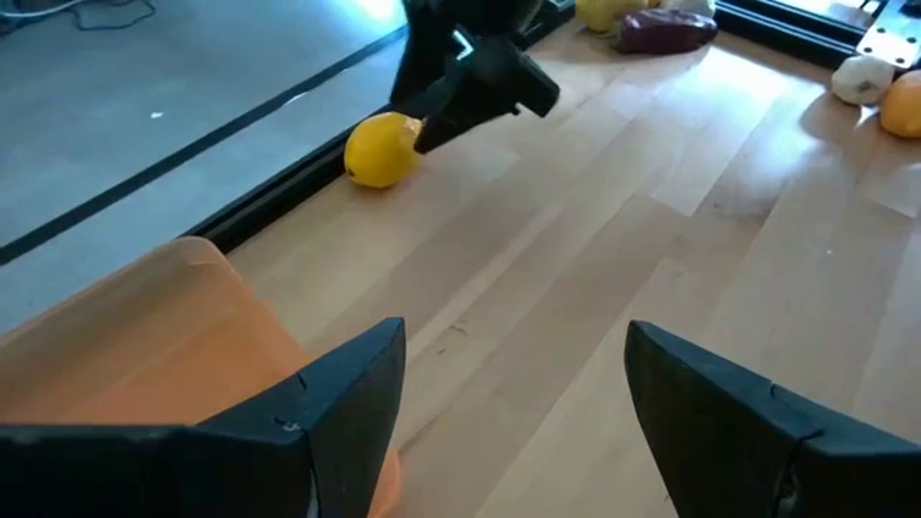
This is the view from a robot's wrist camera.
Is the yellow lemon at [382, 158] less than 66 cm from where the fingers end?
Yes.
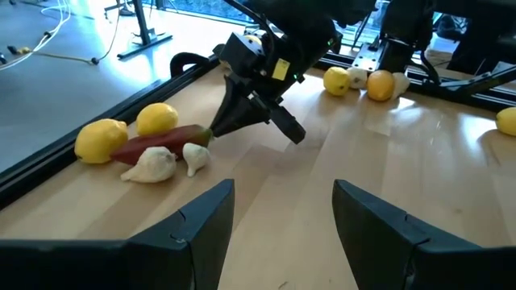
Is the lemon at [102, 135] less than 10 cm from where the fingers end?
No.
